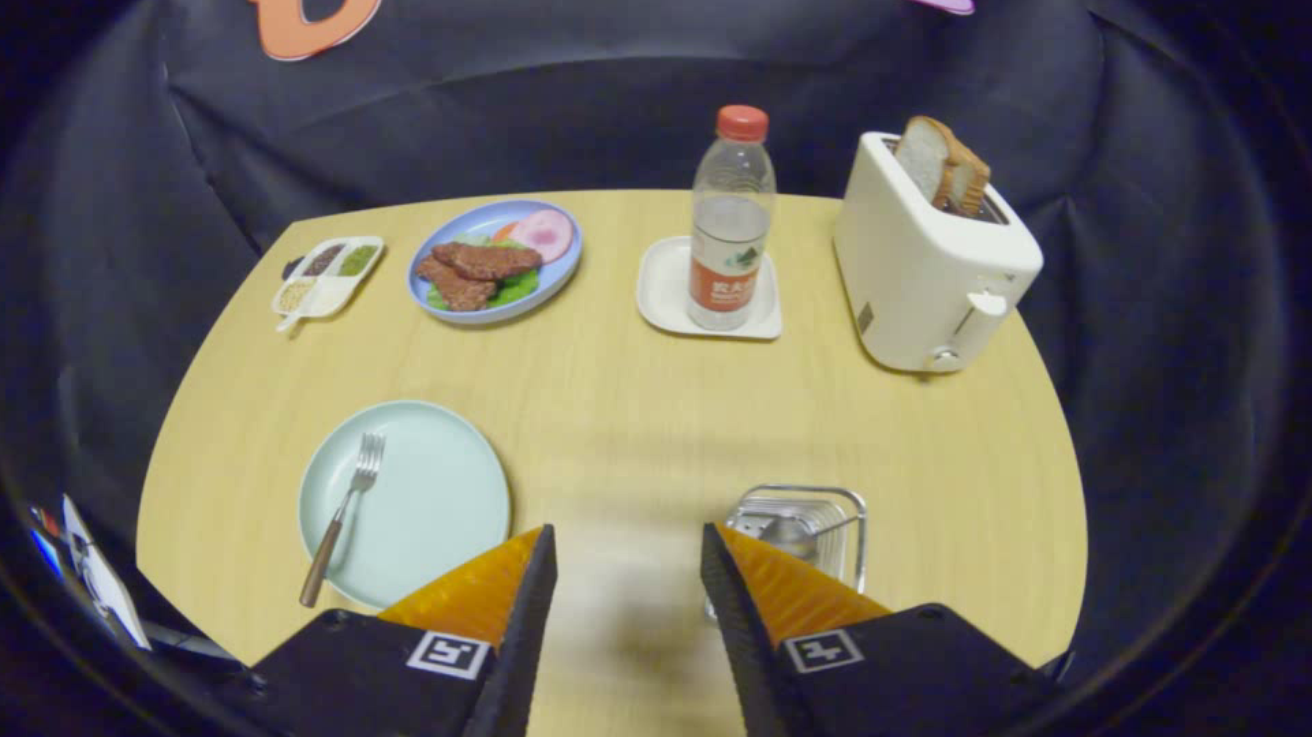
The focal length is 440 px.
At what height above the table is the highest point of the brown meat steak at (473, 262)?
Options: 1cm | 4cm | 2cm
4cm
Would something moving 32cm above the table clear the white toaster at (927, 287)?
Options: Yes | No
Yes
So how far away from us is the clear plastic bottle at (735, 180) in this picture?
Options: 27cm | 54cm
27cm
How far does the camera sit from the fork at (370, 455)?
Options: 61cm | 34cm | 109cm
34cm
